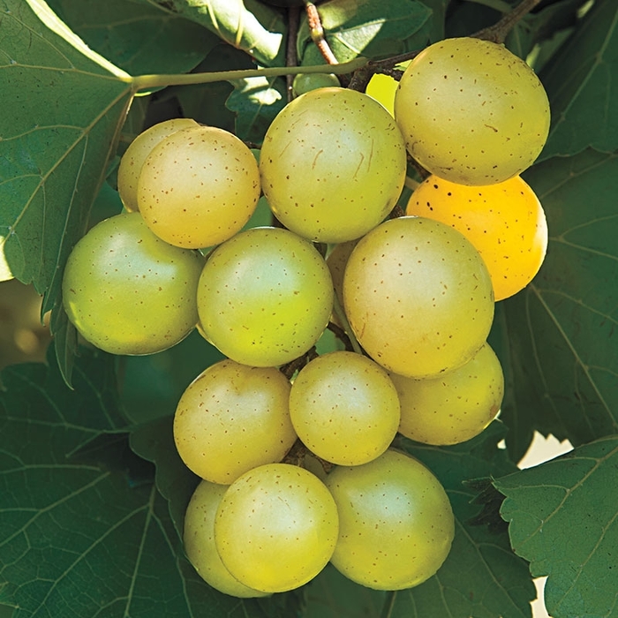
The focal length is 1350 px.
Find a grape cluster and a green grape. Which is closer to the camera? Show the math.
Grape cluster: at (341, 285), depth ≈ 26.2 cm
Green grape: at (418, 297), depth ≈ 23.3 cm
Compare the depths: 23.3 < 26.2
Closer to the camera: green grape
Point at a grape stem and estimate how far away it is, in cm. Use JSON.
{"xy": [238, 75], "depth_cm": 26.0}
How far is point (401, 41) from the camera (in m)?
0.282
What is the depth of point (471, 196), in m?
0.258
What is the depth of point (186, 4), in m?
0.274
